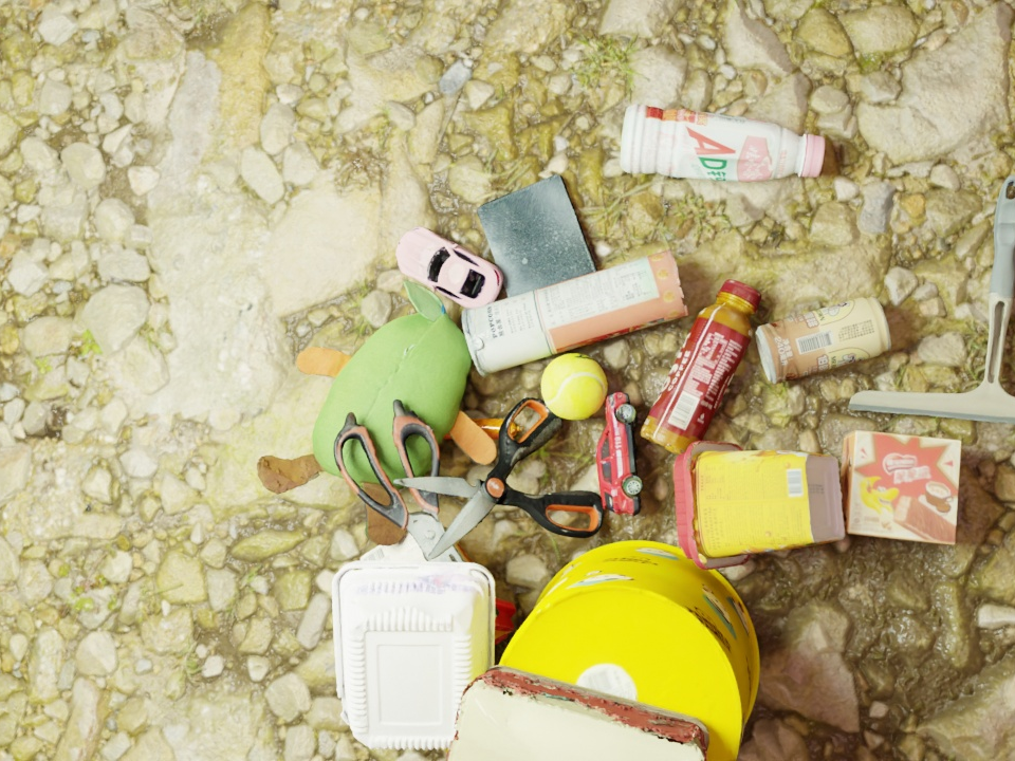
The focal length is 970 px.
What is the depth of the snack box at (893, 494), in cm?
89.0
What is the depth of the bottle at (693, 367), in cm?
93.9
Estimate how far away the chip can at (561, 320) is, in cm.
95.6
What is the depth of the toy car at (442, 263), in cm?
99.4
